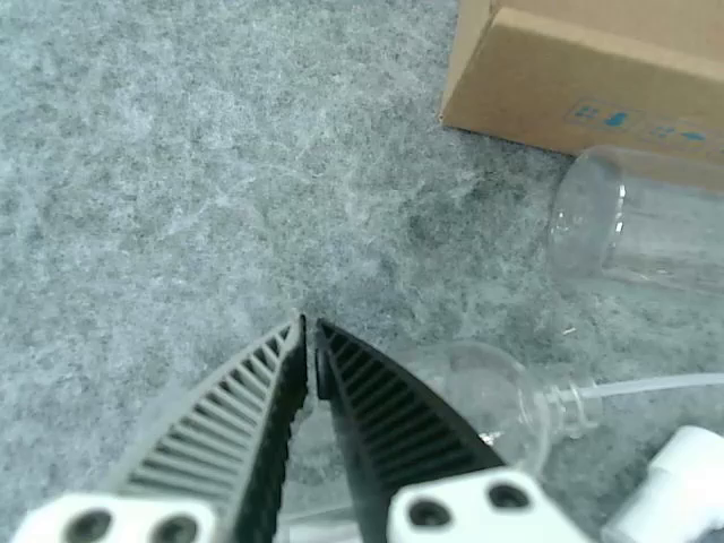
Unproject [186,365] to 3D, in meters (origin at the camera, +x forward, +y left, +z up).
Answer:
(0.151, 0.052, -0.027)

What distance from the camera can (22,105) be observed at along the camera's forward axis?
0.163 metres

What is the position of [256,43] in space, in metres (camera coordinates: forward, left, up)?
(0.171, 0.035, 0.078)

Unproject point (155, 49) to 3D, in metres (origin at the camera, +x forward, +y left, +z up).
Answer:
(0.169, 0.068, 0.075)

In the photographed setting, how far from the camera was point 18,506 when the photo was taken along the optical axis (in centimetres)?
14.2

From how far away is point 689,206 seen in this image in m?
0.154

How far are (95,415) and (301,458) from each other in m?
0.061

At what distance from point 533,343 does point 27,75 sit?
18.3 cm

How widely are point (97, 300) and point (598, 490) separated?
16.0 centimetres

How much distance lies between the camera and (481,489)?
8.0cm

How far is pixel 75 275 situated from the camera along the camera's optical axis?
15.5 centimetres

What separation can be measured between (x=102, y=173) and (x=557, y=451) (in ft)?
0.537

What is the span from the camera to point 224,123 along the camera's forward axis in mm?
166

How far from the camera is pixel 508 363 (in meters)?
0.154

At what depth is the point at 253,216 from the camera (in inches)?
6.32

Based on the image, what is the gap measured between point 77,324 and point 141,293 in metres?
0.020

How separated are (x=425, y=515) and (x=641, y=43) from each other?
13.9cm

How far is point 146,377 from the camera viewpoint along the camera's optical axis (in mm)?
150
